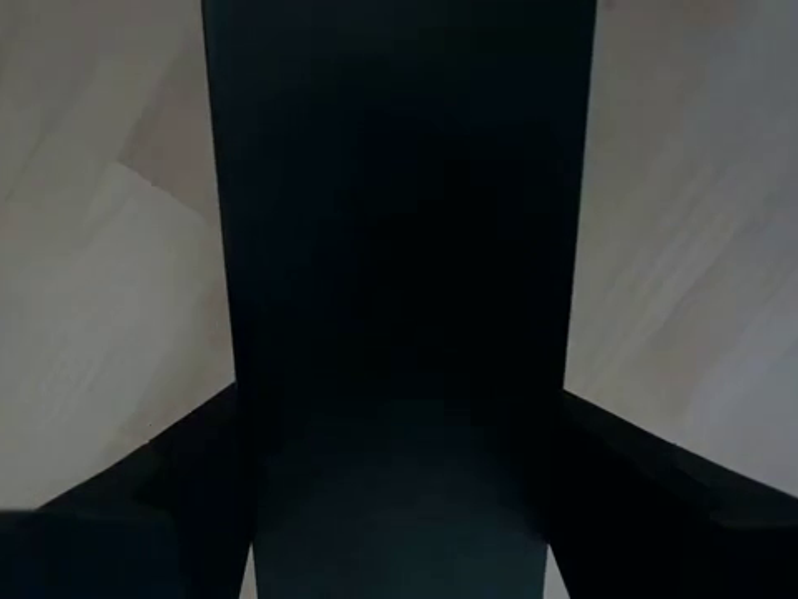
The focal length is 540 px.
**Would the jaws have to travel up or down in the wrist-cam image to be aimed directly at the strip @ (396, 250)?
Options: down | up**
up

